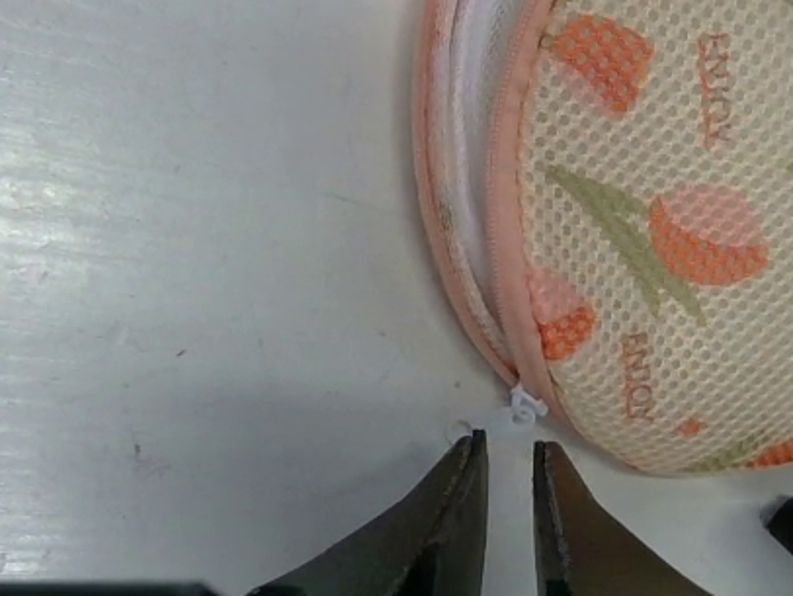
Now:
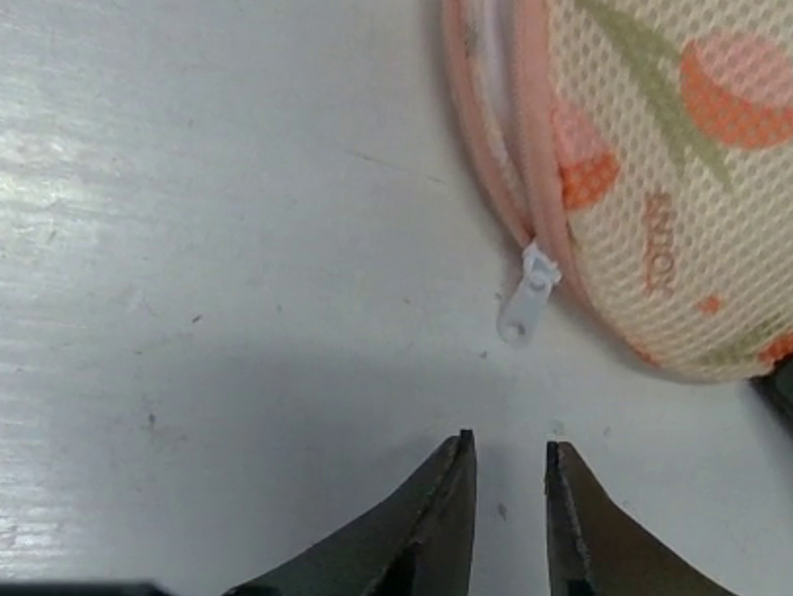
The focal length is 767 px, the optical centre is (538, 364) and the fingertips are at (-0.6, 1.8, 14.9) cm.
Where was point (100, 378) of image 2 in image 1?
[88, 410]
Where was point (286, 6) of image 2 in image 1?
[267, 60]
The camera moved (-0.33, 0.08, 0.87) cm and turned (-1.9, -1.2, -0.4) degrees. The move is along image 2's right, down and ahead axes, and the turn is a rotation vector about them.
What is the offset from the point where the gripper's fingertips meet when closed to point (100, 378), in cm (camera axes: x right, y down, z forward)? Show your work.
Same point in image 1: (88, 410)
Lens distortion: small, but the point shifts too little to triangulate reliably
Depth ≈ 13.9 cm
Right of the camera = (x − centre x) × depth ÷ focal length = (100 − 538) × 13.9 ÷ 767 = -7.9 cm
Down from the camera = (y − centre y) × depth ÷ focal length = (378 − 364) × 13.9 ÷ 767 = 0.3 cm
Offset = (right, down, depth) − fingertips = (-7.9, 0.3, 13.9) − (-0.6, 1.8, 14.9) = (-7.3, -1.5, -1.0) cm
If I closed now, would that point be between the fingertips? no
